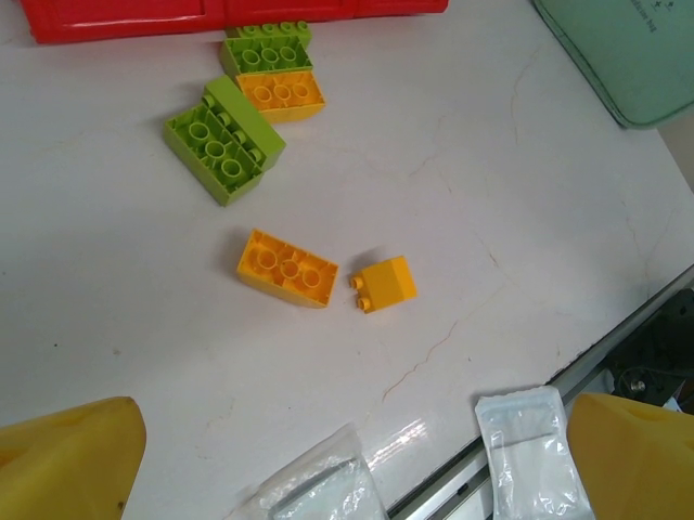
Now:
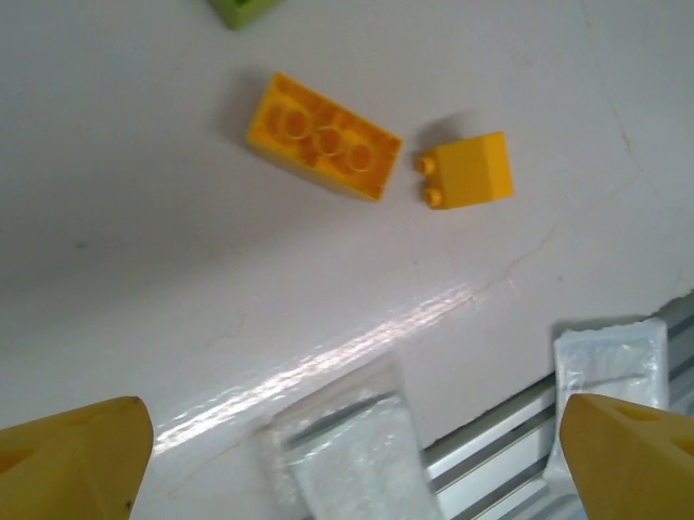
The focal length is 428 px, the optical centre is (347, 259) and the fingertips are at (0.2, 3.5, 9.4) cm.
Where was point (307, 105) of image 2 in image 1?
[273, 248]
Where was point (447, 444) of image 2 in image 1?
[406, 509]
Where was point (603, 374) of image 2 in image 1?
[519, 434]
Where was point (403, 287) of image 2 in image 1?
[351, 372]
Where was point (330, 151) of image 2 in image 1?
[291, 275]
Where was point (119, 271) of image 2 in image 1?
[141, 369]
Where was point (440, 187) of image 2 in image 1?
[368, 296]
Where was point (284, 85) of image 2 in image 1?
[258, 236]
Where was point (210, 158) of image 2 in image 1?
[209, 287]
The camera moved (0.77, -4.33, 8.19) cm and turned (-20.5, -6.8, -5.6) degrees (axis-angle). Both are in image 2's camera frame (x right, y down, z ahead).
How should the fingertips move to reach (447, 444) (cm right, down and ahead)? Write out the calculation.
Match in image 1: (406, 509)
Lens distortion: small
With the camera's turn undone = (406, 509) rotated by (20.5, 6.8, 5.6) degrees = (433, 342)
Parallax in y = 342 − 444 = -102 px
Pixels from centre = 342 − 259 = 83 px
Depth = (focal length × move down − pixels from centre × move ahead) / parallax = (428 × (-4.33) − 83 × 8.19) / (-102) = (-1853.24 − 679.77) / (-102) = -2533.01 / (-102) = 24.8 cm
Right of the camera = (x − centre x) × depth / focal length = (447 − 347) × 24.8 / 428 = 5.8 cm
Down from the camera = (y − centre y) × depth / focal length = (444 − 259) × 24.8 / 428 = 10.7 cm
From the fingertips = (right, down, depth) − fingertips = (5.8, 10.7, 24.8) − (0.2, 3.5, 9.4) = (5.6, 7.2, 15.4) cm
Between the fingers? no
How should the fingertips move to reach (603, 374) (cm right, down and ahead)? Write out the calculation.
Match in image 1: (519, 434)
Lens distortion: small
With the camera's turn undone = (519, 434) rotated by (20.5, 6.8, 5.6) degrees = (554, 294)
Parallax in y = 294 − 374 = -80 px
Pixels from centre = 294 − 259 = 35 px
Depth = (focal length × move down − pixels from centre × move ahead) / parallax = (428 × (-4.33) − 35 × 8.19) / (-80) = (-1853.24 − 286.65) / (-80) = -2139.89 / (-80) = 26.7 cm
Right of the camera ≈ 16.1 cm
Down from the camera ≈ 7.3 cm
From the fingertips = (right, down, depth) − fingertips = (16.1, 7.3, 26.7) − (0.2, 3.5, 9.4) = (15.9, 3.8, 17.3) cm
Between the fingers? no
